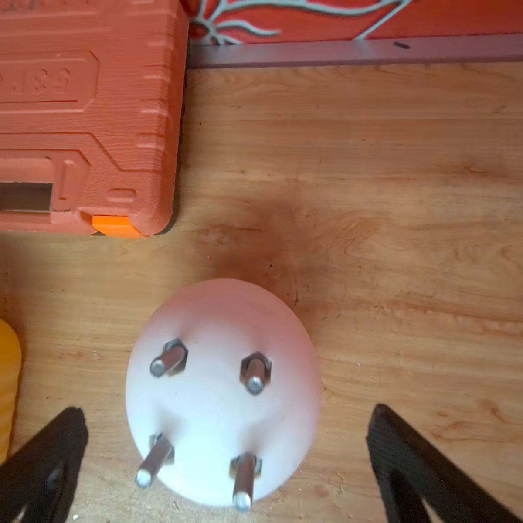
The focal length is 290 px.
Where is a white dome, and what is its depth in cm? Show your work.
Location: (216, 420)
Edge pixels: (126, 379), (319, 406)
Size in pixels = sqrt((319 - 126)^2 + (406 - 379)^2) = 195 px
Real size: about 10.2 cm
Distance = focal length * real size / size in pixels = 290 * 10.2 / 195 = 15.2 cm
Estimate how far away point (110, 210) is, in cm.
21.8
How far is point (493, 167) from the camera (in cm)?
24.0
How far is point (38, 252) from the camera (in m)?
0.284
